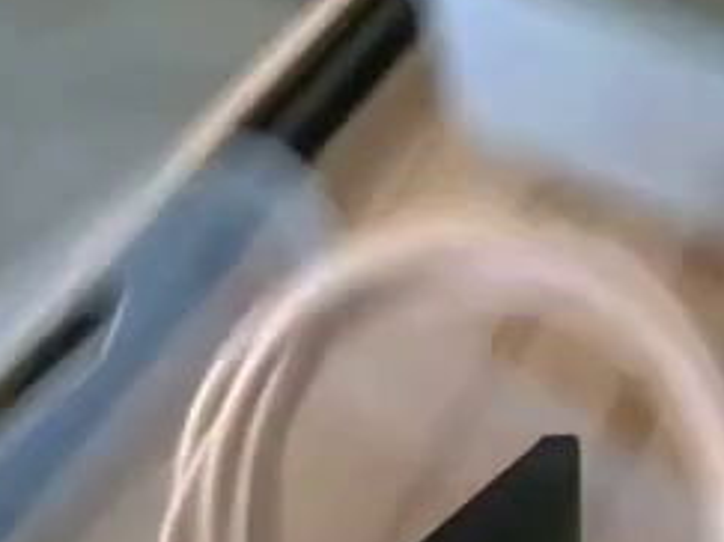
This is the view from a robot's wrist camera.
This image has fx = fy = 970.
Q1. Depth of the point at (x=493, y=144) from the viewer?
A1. 32.3 cm

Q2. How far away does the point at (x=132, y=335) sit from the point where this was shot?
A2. 26.4 cm

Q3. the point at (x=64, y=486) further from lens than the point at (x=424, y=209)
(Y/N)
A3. N

